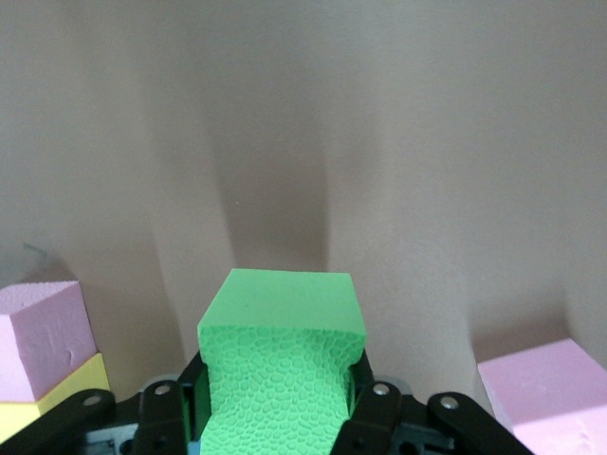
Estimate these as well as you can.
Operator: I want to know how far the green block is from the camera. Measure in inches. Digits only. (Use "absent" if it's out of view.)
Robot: 5.1
